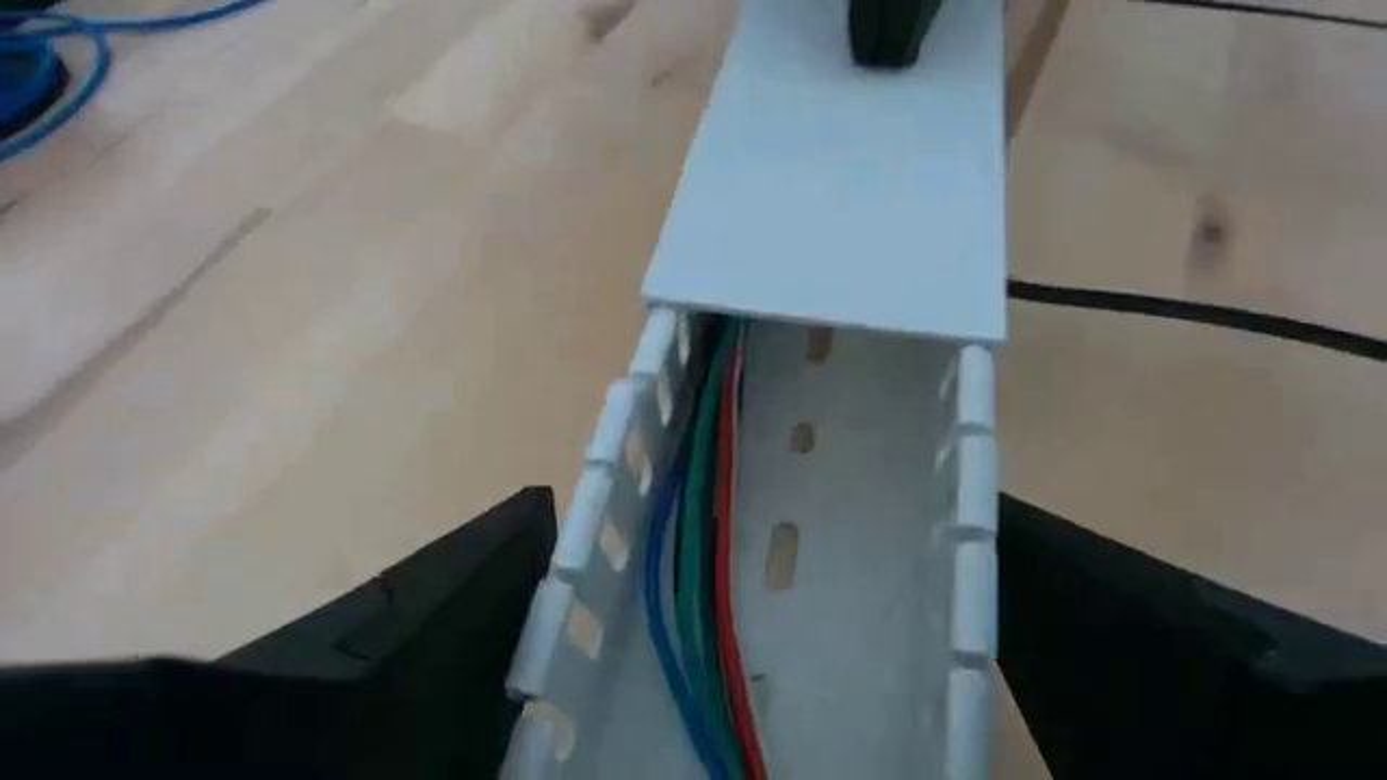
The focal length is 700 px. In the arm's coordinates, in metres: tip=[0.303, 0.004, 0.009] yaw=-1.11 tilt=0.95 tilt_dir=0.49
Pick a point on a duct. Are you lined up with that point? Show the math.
Duct: pixel (813, 540)
Where the gripper would land if lowered vertically: (760, 571)
Gap right in the picture: about 0.011 m
Gap up in the picture: about 0.006 m
Picture right, in the arm's axes = (cos(yaw), sin(yaw)) = (cos(-1.11), sin(-1.11)) = (0.445, -0.896)
Picture up, in the arm's axes = (-sin(yaw), cos(yaw)) = (0.896, 0.445)
Move = gap right * picture right + gap up * picture up = 0.011 * (0.445, -0.896) + 0.006 * (0.896, 0.445) = (0.010, -0.007) m
Goal = tip + move = (0.303, 0.004) + (0.010, -0.007) = (0.313, -0.003) m
Length of the move = sqrt(0.010^2 + (-0.007)^2) = 0.012 m
Lined up (within 0.02 m)? 0.012 < 0.02, so yes
